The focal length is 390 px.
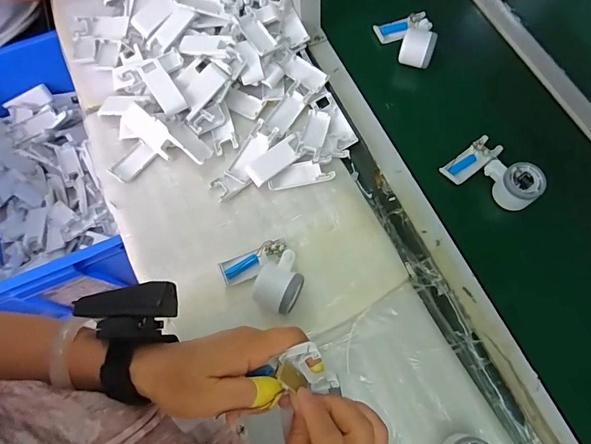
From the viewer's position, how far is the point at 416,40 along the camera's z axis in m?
0.678

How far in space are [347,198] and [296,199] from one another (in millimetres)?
78

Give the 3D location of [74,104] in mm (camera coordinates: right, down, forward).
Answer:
(-516, -275, 950)

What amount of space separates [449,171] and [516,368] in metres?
0.300

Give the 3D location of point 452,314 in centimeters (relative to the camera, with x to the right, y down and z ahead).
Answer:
(22.1, 13.1, 54.2)

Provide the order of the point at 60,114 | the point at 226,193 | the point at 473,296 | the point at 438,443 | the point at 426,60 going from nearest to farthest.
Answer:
1. the point at 438,443
2. the point at 473,296
3. the point at 226,193
4. the point at 426,60
5. the point at 60,114

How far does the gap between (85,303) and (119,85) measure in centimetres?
50.1

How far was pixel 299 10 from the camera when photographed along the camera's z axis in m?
0.713

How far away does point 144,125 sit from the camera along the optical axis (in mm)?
646

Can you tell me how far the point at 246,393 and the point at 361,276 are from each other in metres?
0.318

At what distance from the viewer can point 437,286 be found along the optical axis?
557mm

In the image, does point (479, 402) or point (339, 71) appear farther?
point (339, 71)

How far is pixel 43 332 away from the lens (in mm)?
324

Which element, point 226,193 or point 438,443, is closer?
point 438,443

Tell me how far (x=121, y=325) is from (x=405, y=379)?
0.373 meters

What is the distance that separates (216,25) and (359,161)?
352 millimetres

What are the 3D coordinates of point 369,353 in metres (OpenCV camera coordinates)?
(0.101, 0.179, 0.527)

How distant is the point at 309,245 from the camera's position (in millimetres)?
576

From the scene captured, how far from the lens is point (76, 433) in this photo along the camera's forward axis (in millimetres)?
251

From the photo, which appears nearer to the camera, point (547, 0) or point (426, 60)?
point (426, 60)

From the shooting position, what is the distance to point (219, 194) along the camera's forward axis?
619 mm

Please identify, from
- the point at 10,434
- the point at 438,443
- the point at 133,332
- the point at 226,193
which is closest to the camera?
the point at 10,434

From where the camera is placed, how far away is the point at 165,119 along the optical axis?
63.2 cm
